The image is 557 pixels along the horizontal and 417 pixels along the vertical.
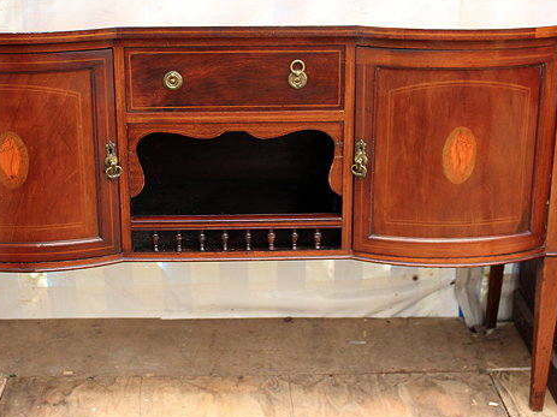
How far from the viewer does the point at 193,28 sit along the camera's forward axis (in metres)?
1.91

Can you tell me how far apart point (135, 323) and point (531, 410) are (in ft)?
3.49

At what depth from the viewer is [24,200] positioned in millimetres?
2005

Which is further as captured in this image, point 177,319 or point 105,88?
point 177,319

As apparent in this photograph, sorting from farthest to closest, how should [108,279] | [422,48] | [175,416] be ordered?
[108,279], [175,416], [422,48]

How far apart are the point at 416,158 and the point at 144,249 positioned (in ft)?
1.97

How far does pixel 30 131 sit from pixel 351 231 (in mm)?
689

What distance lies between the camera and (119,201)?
205cm

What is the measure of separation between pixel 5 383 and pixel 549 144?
1.40 meters

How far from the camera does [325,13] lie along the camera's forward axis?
6.76ft

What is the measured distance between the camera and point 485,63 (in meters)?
1.95

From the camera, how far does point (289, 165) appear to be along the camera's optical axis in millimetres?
2442

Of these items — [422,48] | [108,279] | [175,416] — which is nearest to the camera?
[422,48]

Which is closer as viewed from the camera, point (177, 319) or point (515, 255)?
point (515, 255)

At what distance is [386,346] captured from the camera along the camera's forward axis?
2644mm

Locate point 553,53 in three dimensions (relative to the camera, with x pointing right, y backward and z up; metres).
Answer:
(0.54, -1.97, 0.30)

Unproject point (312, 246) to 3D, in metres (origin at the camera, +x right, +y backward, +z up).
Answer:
(0.07, -2.14, -0.08)

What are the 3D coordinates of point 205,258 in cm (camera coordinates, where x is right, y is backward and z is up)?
(-16, -212, -11)

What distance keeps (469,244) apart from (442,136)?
25 centimetres

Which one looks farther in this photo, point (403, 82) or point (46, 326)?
point (46, 326)

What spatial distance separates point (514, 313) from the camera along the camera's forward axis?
9.11ft

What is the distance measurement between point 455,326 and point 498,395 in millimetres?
364

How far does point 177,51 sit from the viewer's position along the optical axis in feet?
6.36
